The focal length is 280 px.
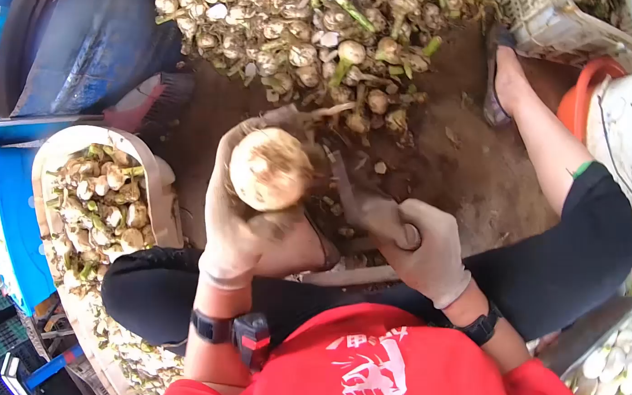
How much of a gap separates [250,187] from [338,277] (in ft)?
1.124

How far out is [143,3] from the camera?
15.56 inches

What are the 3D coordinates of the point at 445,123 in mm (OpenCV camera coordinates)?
(298, -165, 573)

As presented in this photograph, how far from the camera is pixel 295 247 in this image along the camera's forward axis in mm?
533

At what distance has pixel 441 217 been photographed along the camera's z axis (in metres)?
0.265

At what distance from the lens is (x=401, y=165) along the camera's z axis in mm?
618

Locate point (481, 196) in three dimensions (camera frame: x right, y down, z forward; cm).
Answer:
(40.4, 0.2, 59.2)

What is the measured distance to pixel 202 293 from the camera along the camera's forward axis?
0.261 meters

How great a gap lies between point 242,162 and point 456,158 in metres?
0.542

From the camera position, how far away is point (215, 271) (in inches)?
9.48

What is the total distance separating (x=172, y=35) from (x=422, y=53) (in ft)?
1.945

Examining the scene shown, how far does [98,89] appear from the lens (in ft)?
1.488

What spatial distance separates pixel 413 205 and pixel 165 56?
2.222 ft

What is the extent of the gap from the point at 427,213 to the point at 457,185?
39.5 centimetres

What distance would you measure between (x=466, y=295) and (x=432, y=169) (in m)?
0.393

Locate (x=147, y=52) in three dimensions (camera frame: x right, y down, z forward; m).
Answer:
(-0.395, -0.341, 0.502)

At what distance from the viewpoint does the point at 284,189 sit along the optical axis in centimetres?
20.2

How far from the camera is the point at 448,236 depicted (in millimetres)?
259
